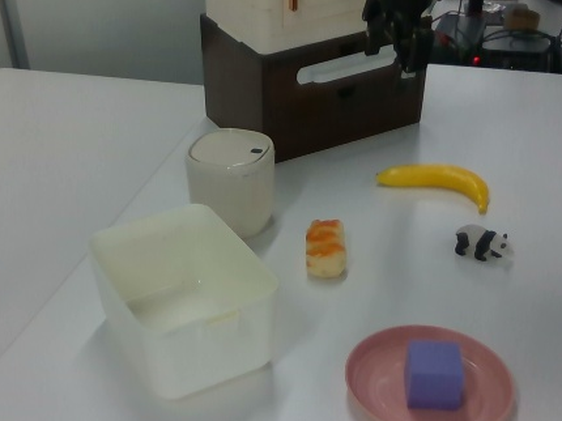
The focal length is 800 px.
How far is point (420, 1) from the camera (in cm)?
106.4
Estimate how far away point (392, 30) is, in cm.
110.9
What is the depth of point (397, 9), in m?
1.074
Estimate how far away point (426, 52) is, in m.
1.089
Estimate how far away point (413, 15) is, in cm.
107.7
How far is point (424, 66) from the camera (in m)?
1.102
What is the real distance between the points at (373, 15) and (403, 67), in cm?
12.0
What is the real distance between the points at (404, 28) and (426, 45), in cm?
4.1
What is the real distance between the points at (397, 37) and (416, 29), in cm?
3.3
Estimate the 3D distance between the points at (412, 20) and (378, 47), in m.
0.127
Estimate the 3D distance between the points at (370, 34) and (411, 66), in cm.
11.9
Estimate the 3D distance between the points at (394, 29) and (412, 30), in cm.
2.7
